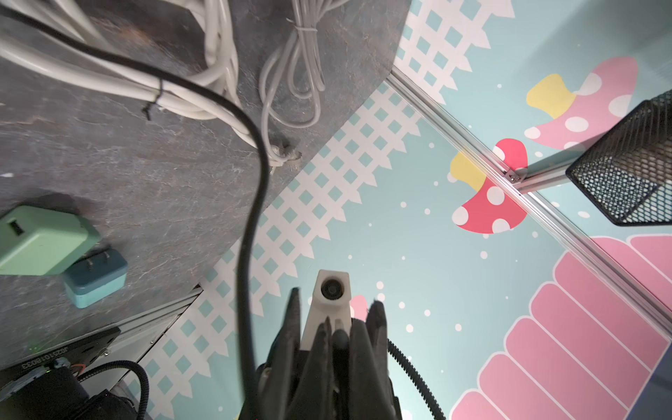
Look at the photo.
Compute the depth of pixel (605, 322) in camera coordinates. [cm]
57.6 centimeters

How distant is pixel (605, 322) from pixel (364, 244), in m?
0.617 meters

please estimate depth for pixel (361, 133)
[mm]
657 millimeters

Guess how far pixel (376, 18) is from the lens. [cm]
36.7 centimeters

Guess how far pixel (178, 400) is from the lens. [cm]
55.5 centimeters

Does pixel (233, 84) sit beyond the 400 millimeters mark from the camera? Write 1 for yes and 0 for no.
0

